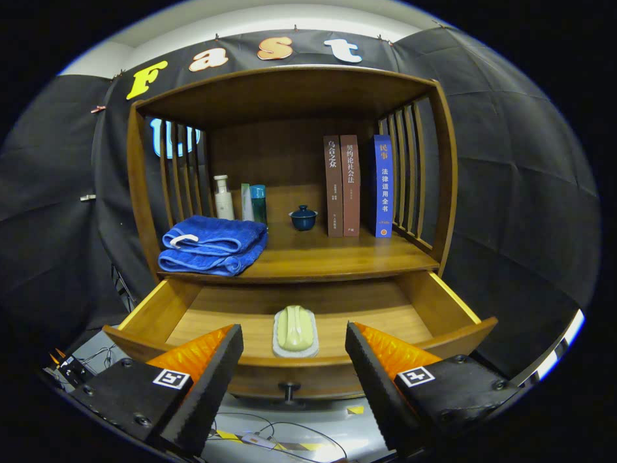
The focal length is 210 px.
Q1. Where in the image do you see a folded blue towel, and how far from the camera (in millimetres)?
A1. x=215, y=245, 348 millimeters

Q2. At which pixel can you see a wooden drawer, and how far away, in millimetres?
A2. x=446, y=305, 258 millimeters

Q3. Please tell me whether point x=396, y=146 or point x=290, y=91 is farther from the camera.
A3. Point x=396, y=146.

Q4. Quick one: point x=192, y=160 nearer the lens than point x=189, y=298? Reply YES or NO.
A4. NO.

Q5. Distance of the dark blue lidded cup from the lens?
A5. 531 millimeters.

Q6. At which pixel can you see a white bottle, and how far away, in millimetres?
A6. x=224, y=198, 516 millimeters

